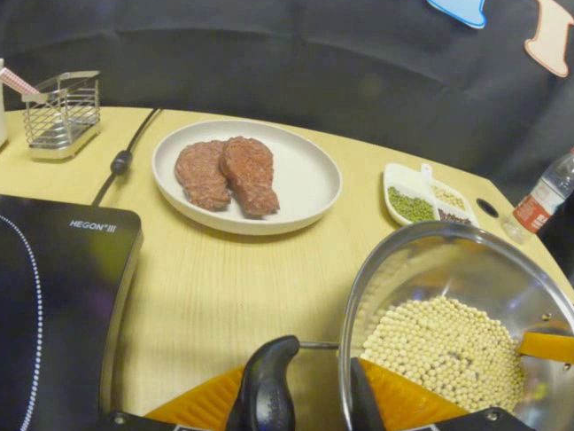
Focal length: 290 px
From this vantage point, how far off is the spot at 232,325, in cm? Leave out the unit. 19
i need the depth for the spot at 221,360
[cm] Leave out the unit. 16
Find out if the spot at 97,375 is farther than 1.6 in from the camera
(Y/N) Y
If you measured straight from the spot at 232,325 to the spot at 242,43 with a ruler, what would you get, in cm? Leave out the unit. 47
